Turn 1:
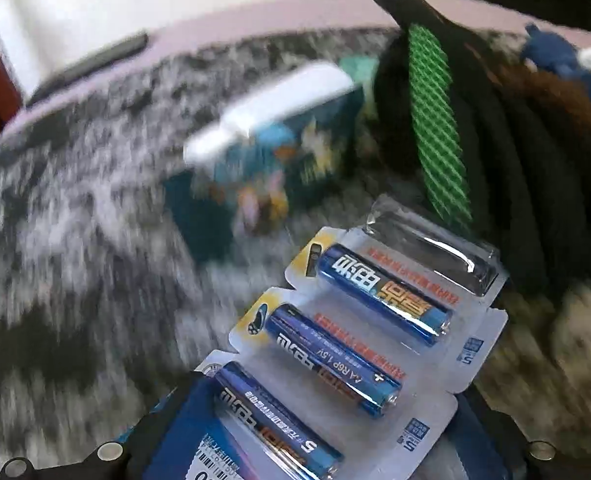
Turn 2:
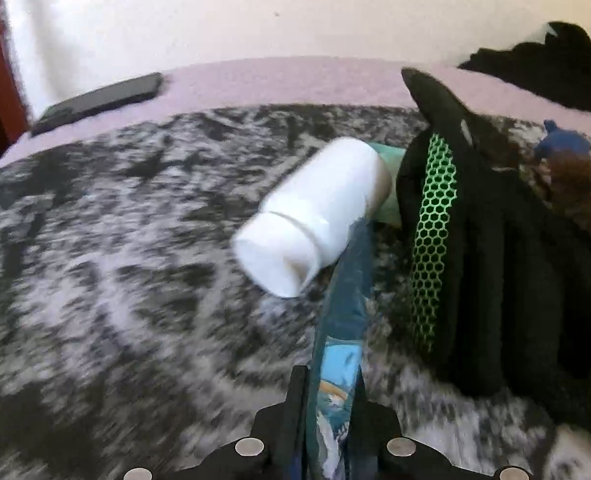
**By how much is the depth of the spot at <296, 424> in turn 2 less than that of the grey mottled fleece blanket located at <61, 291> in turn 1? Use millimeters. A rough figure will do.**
60 mm.

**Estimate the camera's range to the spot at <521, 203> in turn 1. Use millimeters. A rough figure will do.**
91 mm.

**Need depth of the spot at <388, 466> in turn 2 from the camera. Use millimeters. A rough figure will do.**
61 mm.

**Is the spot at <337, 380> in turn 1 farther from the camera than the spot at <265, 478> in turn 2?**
Yes.

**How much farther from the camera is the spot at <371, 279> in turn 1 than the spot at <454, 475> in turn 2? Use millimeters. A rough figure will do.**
51 mm.

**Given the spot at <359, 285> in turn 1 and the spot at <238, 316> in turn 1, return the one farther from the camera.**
The spot at <238, 316> in turn 1.

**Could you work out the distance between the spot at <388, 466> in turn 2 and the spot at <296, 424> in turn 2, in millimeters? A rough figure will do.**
29 mm.

